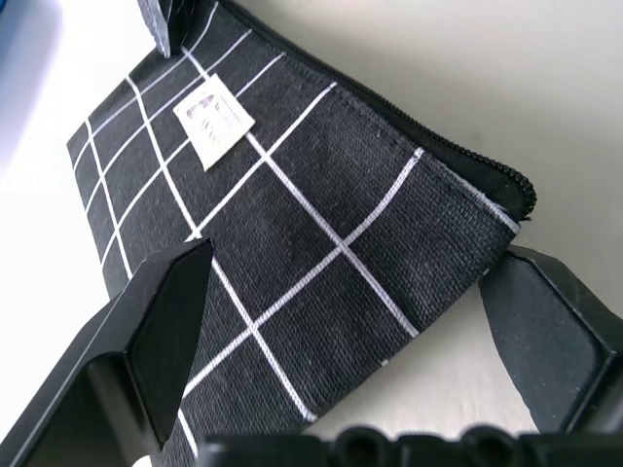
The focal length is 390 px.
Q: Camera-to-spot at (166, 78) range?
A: 187 mm
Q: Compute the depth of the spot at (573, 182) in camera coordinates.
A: 100 mm
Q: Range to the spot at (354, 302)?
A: 102 mm
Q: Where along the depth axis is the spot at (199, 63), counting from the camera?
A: 177 mm
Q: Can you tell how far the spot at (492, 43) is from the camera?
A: 123 mm
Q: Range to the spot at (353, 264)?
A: 102 mm
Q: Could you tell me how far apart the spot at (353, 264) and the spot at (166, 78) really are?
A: 145 mm
